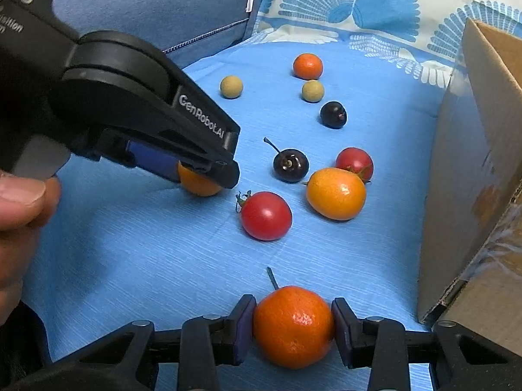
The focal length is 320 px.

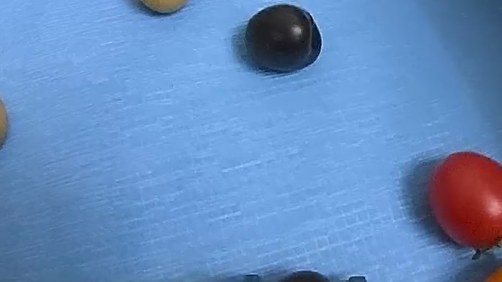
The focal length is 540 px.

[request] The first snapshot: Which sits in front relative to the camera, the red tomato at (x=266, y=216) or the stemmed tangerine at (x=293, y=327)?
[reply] The stemmed tangerine
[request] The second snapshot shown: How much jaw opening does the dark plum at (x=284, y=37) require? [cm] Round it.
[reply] 3 cm
